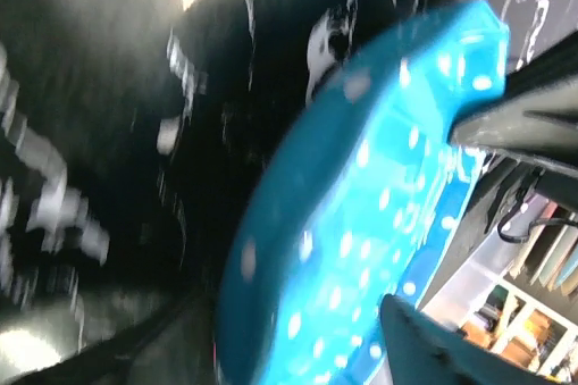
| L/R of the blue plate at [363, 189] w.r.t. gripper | Right. |
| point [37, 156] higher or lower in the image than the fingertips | Higher. |
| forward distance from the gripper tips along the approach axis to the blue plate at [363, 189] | 47 mm. |
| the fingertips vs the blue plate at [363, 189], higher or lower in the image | Lower. |
